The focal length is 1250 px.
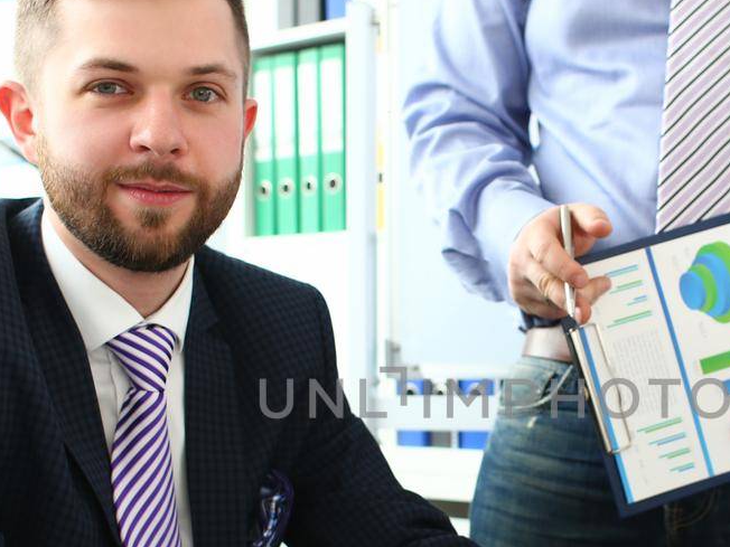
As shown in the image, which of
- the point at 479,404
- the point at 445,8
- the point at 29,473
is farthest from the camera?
the point at 479,404

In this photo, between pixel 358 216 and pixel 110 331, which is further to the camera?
pixel 358 216

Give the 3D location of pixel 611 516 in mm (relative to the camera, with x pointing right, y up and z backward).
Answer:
(294, -290, -1460)

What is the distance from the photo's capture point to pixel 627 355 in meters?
1.38

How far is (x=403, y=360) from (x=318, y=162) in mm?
479

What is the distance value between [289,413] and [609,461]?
36 cm

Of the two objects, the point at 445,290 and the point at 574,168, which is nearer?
the point at 574,168

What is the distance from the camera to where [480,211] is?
5.32ft

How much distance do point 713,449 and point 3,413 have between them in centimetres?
75

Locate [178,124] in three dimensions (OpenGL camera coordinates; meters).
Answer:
(-0.19, 0.15, -1.37)

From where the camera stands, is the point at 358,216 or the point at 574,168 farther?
the point at 358,216

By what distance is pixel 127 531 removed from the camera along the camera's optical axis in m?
1.19

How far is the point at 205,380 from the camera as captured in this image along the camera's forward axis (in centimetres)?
133

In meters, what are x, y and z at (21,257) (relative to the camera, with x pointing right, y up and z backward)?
(-0.34, 0.01, -1.31)

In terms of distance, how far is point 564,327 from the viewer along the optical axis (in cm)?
138

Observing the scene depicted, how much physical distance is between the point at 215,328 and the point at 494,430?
40cm

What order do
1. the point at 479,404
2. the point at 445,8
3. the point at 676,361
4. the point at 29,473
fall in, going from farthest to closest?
1. the point at 479,404
2. the point at 445,8
3. the point at 676,361
4. the point at 29,473

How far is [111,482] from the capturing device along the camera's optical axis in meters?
1.19

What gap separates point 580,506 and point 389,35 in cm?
150

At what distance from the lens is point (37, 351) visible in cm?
121

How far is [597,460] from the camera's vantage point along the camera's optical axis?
4.80ft

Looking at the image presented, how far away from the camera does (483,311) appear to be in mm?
2599

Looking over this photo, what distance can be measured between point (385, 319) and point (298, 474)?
1.30 metres
